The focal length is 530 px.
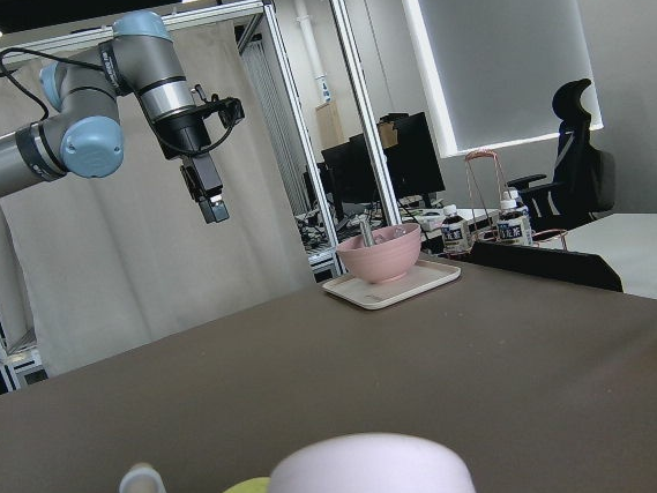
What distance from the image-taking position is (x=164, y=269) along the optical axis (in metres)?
1.840

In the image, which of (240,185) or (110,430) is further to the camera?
(240,185)

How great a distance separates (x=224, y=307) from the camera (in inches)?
74.54

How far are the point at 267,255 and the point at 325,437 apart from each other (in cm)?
134.3

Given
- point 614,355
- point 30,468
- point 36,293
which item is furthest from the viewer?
point 36,293

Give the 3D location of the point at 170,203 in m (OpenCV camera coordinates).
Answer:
(-0.546, -0.148, 1.841)

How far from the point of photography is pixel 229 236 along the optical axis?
1.889 m

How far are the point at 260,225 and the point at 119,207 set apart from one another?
1.568 ft

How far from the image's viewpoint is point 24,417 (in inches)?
38.88

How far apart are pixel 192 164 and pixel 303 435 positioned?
0.367 m

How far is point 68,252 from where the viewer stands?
175.9cm

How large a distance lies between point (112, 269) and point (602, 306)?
4.991 ft

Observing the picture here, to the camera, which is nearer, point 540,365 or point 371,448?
point 371,448

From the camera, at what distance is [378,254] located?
44.49 inches

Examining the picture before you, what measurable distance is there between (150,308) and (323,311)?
3.095 feet

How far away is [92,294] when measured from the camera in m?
1.774

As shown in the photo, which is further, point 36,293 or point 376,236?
point 36,293

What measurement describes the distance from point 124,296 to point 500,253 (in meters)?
1.288

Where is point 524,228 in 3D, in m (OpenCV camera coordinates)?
(0.402, -0.038, 1.093)

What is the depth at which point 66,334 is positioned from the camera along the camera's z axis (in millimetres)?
1754

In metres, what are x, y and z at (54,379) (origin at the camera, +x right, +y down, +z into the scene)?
(-0.609, 0.295, 1.192)

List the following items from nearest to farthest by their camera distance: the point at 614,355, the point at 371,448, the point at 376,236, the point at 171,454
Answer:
the point at 371,448 < the point at 614,355 < the point at 171,454 < the point at 376,236

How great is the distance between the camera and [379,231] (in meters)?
1.310
